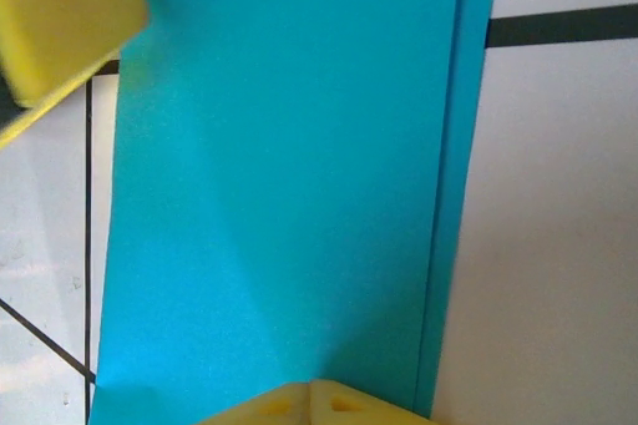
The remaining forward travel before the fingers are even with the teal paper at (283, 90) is 2.9 centimetres.
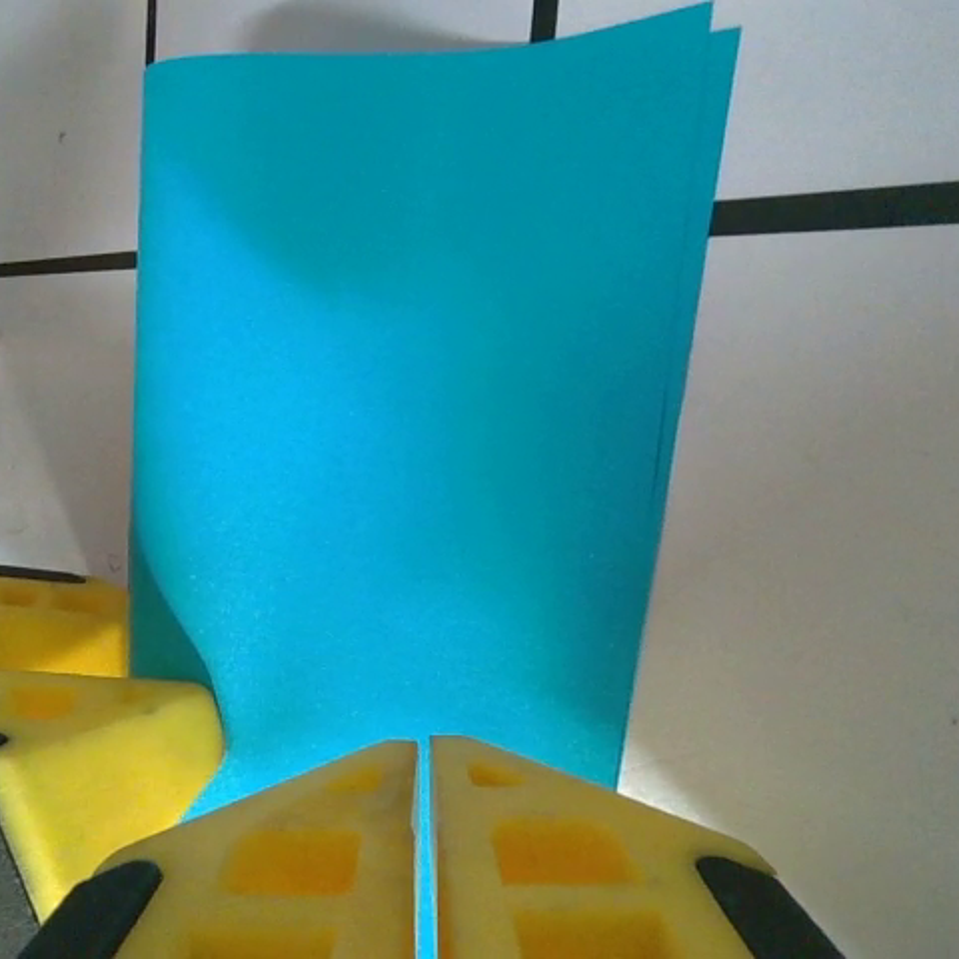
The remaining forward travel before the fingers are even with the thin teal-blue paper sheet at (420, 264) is 4.7 centimetres.
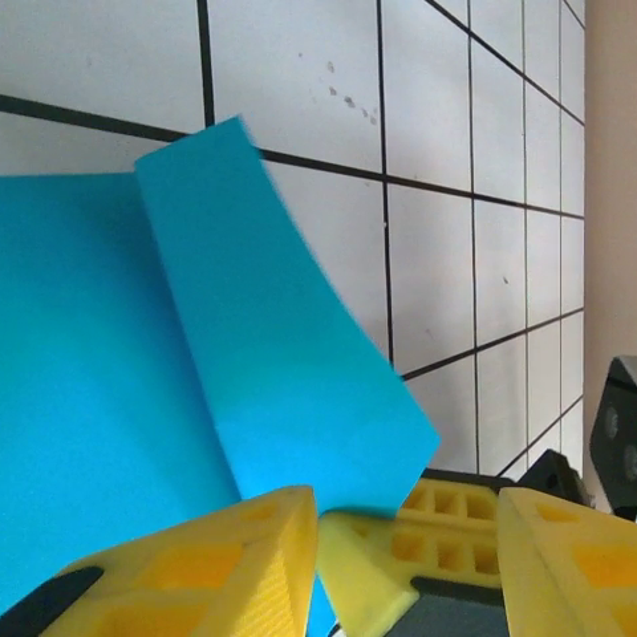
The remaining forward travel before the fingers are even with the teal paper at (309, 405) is 4.8 centimetres.
